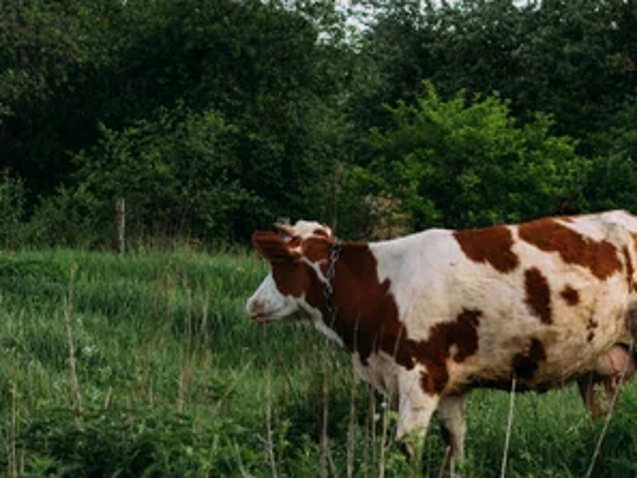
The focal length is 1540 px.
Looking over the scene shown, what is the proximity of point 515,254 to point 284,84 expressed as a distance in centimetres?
1958

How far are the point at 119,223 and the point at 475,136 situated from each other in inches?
210

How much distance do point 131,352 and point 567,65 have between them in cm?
1987

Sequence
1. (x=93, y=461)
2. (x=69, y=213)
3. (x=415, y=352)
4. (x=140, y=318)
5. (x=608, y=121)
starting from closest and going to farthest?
(x=93, y=461), (x=415, y=352), (x=140, y=318), (x=69, y=213), (x=608, y=121)

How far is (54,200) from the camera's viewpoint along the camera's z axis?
84.1ft

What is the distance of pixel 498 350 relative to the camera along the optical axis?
8.66 metres

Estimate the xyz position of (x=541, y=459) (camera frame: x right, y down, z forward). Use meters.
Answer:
(1.16, 1.15, 7.99)

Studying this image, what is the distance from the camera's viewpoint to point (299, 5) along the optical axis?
28.3 meters

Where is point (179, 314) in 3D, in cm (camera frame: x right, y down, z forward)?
(-132, 71, 1450)

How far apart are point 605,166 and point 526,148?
3052 millimetres

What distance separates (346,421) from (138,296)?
22.2ft

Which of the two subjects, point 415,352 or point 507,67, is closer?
point 415,352

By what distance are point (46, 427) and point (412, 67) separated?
26637 mm

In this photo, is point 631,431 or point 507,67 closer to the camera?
point 631,431

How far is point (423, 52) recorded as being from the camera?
108 ft

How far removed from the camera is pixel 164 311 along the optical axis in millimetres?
14007

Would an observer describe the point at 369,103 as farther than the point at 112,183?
Yes

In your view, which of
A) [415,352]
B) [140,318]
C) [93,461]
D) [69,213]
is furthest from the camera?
[69,213]

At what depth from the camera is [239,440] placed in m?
7.18

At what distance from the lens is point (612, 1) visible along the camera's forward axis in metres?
31.3

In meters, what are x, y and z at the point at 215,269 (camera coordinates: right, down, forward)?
(-1.15, 0.34, 17.15)

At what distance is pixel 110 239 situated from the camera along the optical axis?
23.3 metres

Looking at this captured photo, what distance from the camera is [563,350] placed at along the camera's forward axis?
348 inches
